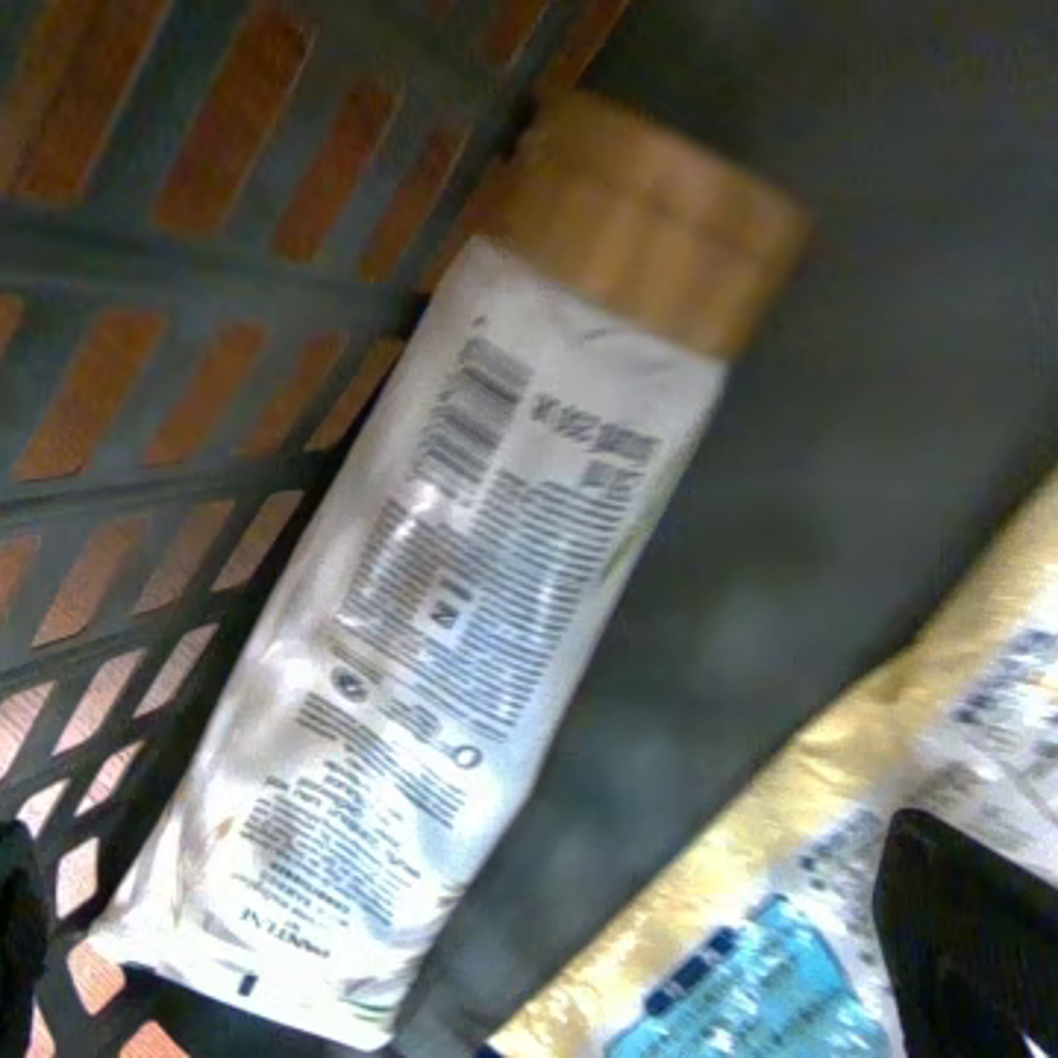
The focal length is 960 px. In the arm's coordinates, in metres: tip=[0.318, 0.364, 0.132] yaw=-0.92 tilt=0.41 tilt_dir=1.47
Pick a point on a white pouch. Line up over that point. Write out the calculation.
White pouch: at (465, 615)
Spot straight below the gripper: (592, 659)
Offset right in the picture ≈ -0.020 m
Offset up in the picture ≈ 0.008 m
Picture right, in the arm's axes = (cos(yaw), sin(yaw)) = (cos(-0.92), sin(-0.92)) = (0.606, -0.796)
Picture up, in the arm's axes = (-sin(yaw), cos(yaw)) = (0.796, 0.606)
Move = offset right × picture right + offset up × picture up = -0.020 × (0.606, -0.796) + 0.008 × (0.796, 0.606) = (-0.006, 0.021) m
Target = tip + move = (0.318, 0.364) + (-0.006, 0.021) = (0.312, 0.385) m
Distance to move = √((-0.006)² + 0.021²) = 0.022 m
Lined up to begin with (within 0.02 m)? 0.022 ≥ 0.02, so no
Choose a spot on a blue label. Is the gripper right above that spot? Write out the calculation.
Blue label: at (771, 988)
Spot straight below the gripper: (592, 659)
Offset right in the picture ≈ 0.035 m
Offset up in the picture ≈ -0.072 m
Picture right, in the arm's axes = (cos(yaw), sin(yaw)) = (cos(-0.92), sin(-0.92)) = (0.606, -0.796)
Picture up, in the arm's axes = (-sin(yaw), cos(yaw)) = (0.796, 0.606)
Move = offset right × picture right + offset up × picture up = 0.035 × (0.606, -0.796) + (-0.072) × (0.796, 0.606) = (-0.036, -0.071) m
Target = tip + move = (0.318, 0.364) + (-0.036, -0.071) = (0.282, 0.293) m
Distance to move = √((-0.036)² + (-0.071)²) = 0.080 m
Lined up (within 0.02 m)? 0.080 ≥ 0.02, so no
